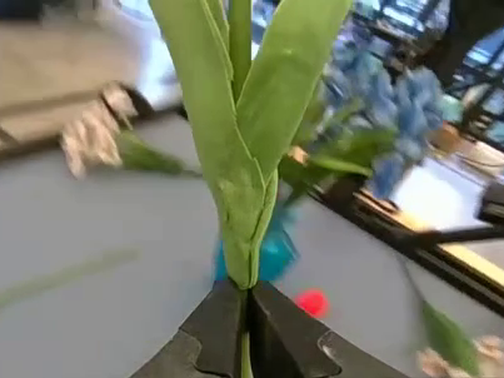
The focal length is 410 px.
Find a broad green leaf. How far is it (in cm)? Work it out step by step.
Position in the image: (450, 343)
Edge pixels: (423, 314), (478, 369)
Apparent size = sqrt((478 - 423)^2 + (369 - 314)^2) = 78 px
Actual size: about 10.8 cm
Depth = focal length * actual size / apparent size = 410 * 10.8 / 78 = 56.8 cm
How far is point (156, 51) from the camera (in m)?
3.948
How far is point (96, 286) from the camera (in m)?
0.433
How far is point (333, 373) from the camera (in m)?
0.059
